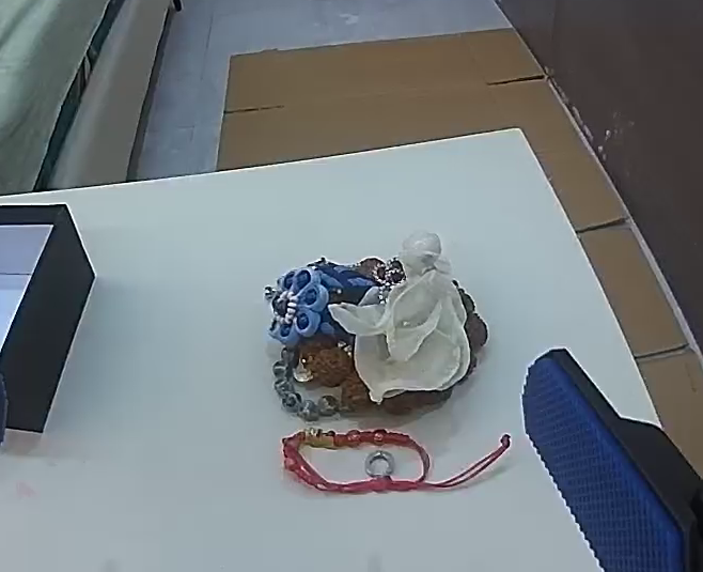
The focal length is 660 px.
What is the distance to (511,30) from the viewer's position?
4.675 feet

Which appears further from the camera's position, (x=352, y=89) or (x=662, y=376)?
(x=352, y=89)

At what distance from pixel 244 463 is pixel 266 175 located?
21.1cm

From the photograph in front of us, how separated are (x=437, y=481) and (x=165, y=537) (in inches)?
4.86

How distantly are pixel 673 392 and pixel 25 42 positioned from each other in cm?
91.2

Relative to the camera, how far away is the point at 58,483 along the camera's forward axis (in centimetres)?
29.2

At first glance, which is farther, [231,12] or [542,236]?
[231,12]

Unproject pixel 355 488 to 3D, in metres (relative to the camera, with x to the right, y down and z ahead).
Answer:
(0.003, 0.091, 0.288)

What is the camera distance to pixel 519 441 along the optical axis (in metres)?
0.296

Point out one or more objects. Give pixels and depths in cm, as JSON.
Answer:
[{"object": "white bench", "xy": [221, 560], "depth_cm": 26.8}]

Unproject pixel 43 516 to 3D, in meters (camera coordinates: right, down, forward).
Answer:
(-0.141, 0.117, 0.278)

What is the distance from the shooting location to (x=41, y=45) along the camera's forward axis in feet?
2.197

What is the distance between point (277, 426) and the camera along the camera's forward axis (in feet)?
1.033

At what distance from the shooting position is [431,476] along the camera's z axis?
0.290 m

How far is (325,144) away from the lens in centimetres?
118.2

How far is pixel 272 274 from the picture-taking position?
0.381 meters

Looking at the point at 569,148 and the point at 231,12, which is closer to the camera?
the point at 569,148

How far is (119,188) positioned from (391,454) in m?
0.271
